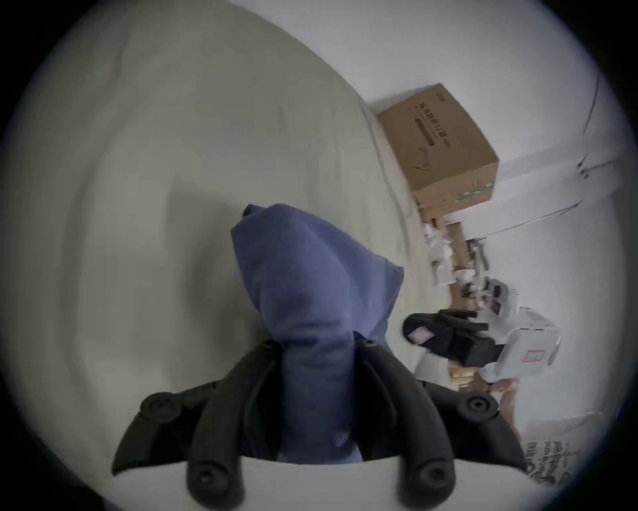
Of pixel (417, 330) and pixel (183, 237), the more distant from the viewpoint is pixel (417, 330).
Out of pixel (187, 364) and pixel (355, 139), the one further from the camera is pixel (355, 139).
Pixel (467, 196) and pixel (164, 323) differ in depth, and the closer of them is pixel (164, 323).
The real-world distance between pixel (187, 364) and pixel (165, 188) is approximately 0.120 m.
distance from pixel (355, 139) to pixel (467, 196) is roughly 0.877 m
The depth of pixel (165, 188) is 0.099 m.
